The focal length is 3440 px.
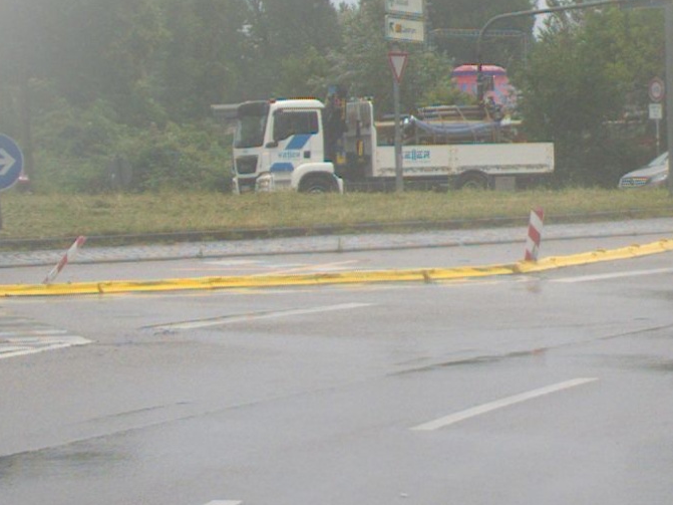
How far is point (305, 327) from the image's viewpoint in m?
23.4

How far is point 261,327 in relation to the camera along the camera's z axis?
23.3 m

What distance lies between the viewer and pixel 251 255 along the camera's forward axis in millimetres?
32979

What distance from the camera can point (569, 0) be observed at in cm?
4556

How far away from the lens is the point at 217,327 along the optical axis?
2343cm

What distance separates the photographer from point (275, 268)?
3130cm

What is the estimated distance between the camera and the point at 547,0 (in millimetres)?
45725
